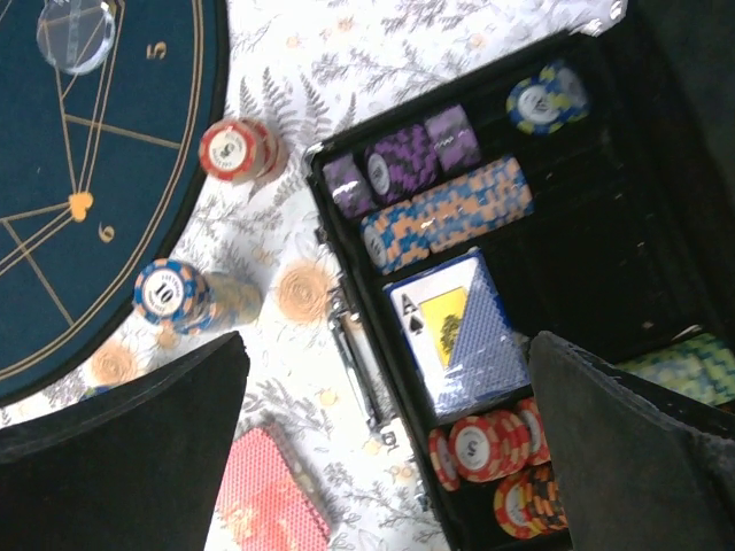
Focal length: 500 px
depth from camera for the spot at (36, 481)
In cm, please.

Approx. 6cm

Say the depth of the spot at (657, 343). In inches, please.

Approx. 12in

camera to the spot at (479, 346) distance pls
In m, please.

Approx. 0.31m

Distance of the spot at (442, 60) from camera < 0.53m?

Yes

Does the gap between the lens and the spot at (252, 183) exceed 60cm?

No

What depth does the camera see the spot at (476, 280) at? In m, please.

Approx. 0.32m

